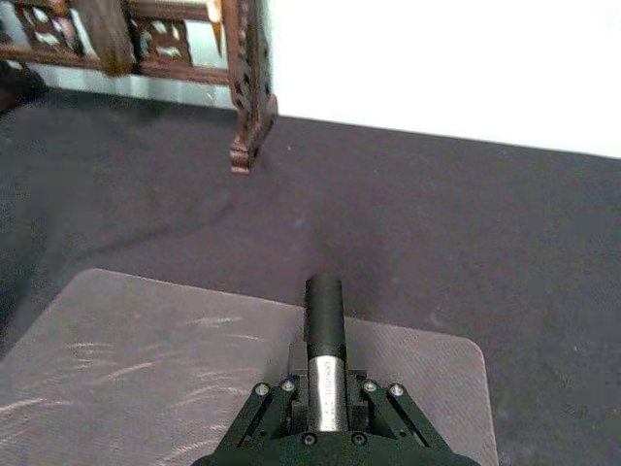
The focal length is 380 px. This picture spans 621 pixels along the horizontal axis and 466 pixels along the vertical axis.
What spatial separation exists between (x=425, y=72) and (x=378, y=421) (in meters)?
0.28

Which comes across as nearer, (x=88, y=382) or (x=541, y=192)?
(x=88, y=382)

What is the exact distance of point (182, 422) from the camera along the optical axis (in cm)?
16.3

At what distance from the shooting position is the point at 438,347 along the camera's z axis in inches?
7.63

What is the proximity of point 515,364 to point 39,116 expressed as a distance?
43.1 centimetres

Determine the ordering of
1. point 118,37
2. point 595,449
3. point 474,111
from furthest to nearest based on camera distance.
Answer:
point 474,111 → point 118,37 → point 595,449

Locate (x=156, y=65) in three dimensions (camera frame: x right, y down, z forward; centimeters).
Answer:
(-12.0, -13.3, 30.0)

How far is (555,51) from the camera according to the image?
287 millimetres

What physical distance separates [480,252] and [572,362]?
0.255ft

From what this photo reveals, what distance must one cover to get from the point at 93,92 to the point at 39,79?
52 mm

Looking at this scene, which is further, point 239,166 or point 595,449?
point 239,166

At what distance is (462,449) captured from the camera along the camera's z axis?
0.16 metres

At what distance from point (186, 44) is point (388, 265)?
224 millimetres

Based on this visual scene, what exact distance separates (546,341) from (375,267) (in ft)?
0.32

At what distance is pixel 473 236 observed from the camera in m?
0.25

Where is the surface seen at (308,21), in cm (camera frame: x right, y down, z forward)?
(0.0, -17.3, 31.0)

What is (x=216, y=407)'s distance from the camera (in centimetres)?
16.8

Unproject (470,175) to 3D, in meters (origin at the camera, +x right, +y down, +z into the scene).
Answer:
(0.129, -0.046, 0.304)

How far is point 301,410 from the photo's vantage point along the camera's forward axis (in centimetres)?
13.5

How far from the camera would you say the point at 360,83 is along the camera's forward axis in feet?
1.10

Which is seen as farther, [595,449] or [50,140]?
[50,140]

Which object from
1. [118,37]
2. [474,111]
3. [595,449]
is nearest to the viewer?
[595,449]

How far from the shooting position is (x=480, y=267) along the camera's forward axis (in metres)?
0.23
